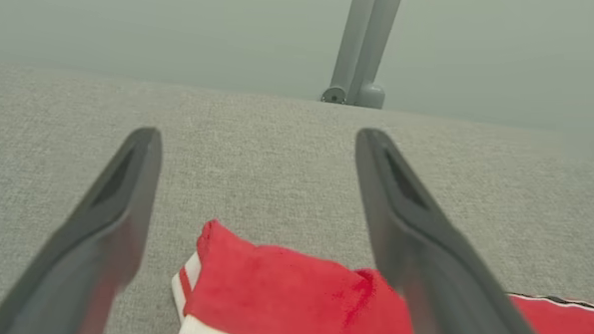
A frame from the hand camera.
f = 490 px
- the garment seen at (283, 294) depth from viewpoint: 20.9 centimeters
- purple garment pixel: can't see any purple garment
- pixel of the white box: not in frame
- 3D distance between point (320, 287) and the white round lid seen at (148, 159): can't see any white round lid
